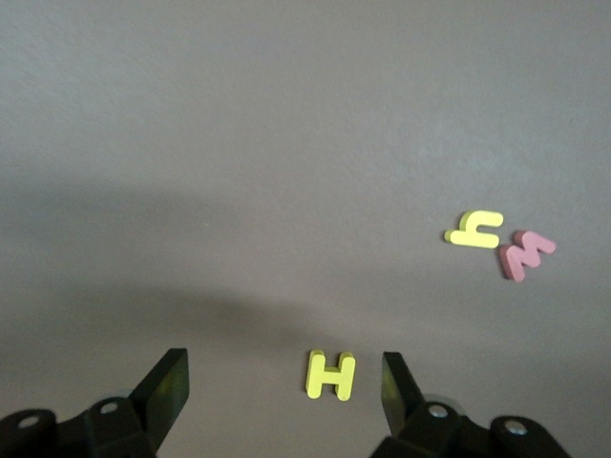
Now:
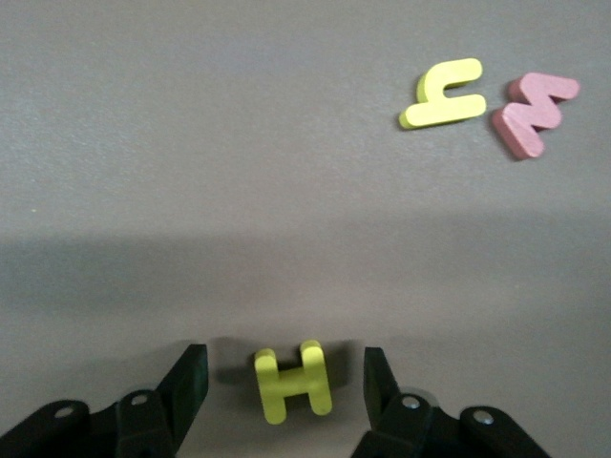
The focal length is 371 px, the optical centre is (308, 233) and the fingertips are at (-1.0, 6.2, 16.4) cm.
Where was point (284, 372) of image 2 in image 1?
[327, 367]
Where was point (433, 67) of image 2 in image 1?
[475, 211]
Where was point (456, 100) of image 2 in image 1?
[482, 235]
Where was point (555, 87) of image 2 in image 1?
[541, 243]
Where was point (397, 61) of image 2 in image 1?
[453, 200]
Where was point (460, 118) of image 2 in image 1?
[481, 246]
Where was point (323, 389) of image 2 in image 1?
[348, 384]
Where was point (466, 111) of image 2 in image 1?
[485, 243]
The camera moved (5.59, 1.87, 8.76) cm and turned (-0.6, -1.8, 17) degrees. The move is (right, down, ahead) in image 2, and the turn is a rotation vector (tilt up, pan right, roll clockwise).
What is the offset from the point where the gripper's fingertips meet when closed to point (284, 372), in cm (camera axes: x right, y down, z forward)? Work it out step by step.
In image 1: (327, 367)
Lens distortion: small
Corrected for the turn = (327, 367) rotated by (0.6, 1.8, -17) degrees = (376, 350)
Shift in x = 376 - 284 = 92 px
Pixels from centre = 376 - 308 = 68 px
Depth = (focal length · move right - pixels from centre · move ahead) / shift = (371 · 5.59 - 68 · 8.76) / 92 = (2073.89 - 595.68) / 92 = 1478.21 / 92 = 16.1 cm
Right of the camera = (x - centre x) · depth / focal length = (284 - 308) · 16.1 / 371 = -1.0 cm
Down from the camera = (y - centre y) · depth / focal length = (372 - 233) · 16.1 / 371 = 6.0 cm
From the fingertips = (right, down, depth) - fingertips = (-1.0, 6.0, 16.1) - (-1.0, 6.2, 16.4) = (0.0, -0.2, -0.3) cm
If I closed now, would that point be between the fingertips? yes
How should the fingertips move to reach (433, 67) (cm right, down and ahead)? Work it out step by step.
In image 1: (475, 211)
Lens distortion: small
Corrected for the turn = (475, 211) rotated by (0.6, 1.8, -17) degrees = (475, 156)
Shift in y = 156 - 67 = 89 px
Pixels from centre = 156 - 233 = -77 px
Depth = (focal length · move down - pixels from centre · move ahead) / shift = (371 · 1.87 - (-77) · 8.76) / 89 = (693.77 - (-674.52)) / 89 = 1368.29 / 89 = 15.4 cm
Right of the camera ≈ 5.3 cm
Down from the camera ≈ -7.0 cm
From the fingertips = (right, down, depth) - fingertips = (5.3, -7.0, 15.4) - (-1.0, 6.2, 16.4) = (6.3, -13.2, -1.0) cm
If I closed now, would that point be between the fingertips? no
